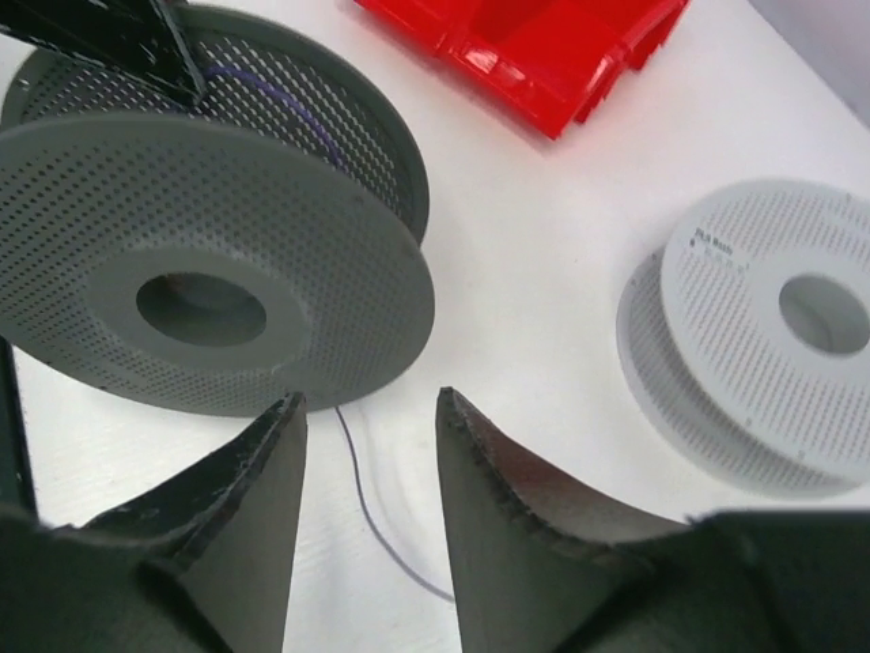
quick depth q: does the disc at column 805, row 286 need to go farther from the cam or closer to the cam to get to the spool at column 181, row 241?

closer

If we want the gripper closer to the disc, do we nudge it right or left?

right

If the spool stays put, which way does the disc go to reach it, right or left?

left

